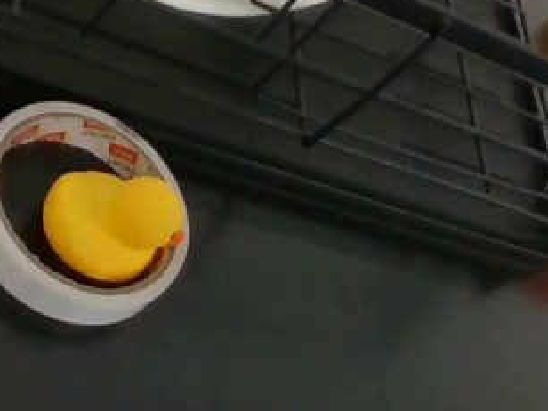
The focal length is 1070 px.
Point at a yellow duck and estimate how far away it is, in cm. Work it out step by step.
Position in the image: (107, 223)
Edges: (43, 226), (180, 226)
Size in pixels = 180 - 43 = 137 px
Physical size ≈ 5.7 cm
Depth = focal length * physical size / size in pixels = 1070 * 5.7 / 137 = 44.5 cm
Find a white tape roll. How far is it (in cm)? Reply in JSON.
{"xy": [59, 298], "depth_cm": 43.1}
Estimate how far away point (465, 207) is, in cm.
61.9
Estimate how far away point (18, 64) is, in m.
0.468
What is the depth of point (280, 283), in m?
0.520
